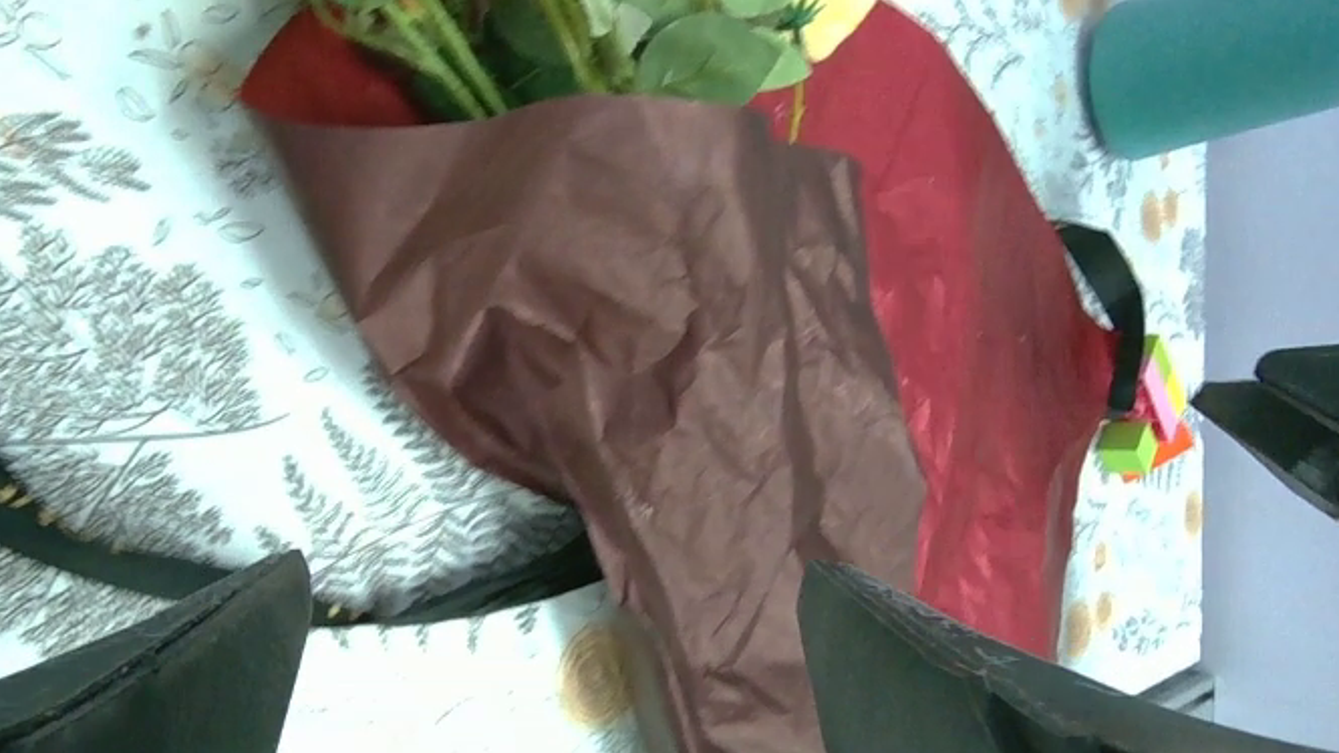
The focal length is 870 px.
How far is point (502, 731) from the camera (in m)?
0.291
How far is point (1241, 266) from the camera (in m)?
0.682
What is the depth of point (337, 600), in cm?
25.4
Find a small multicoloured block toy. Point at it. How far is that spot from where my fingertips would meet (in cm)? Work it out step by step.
Where the fingertips would meet: at (555, 581), depth: about 14.9 cm
Small multicoloured block toy: at (1142, 441), depth: about 55.9 cm
Ahead = object depth - fingertip depth = 55.9 - 14.9 = 41.0 cm
Right of the fingertips: about 37.7 cm
Down from the fingertips: about -3.9 cm
Distance = sqrt(ahead^2 + right^2 + down^2) = sqrt(41.0^2 + 37.7^2 + (-3.9)^2) = 55.8 cm
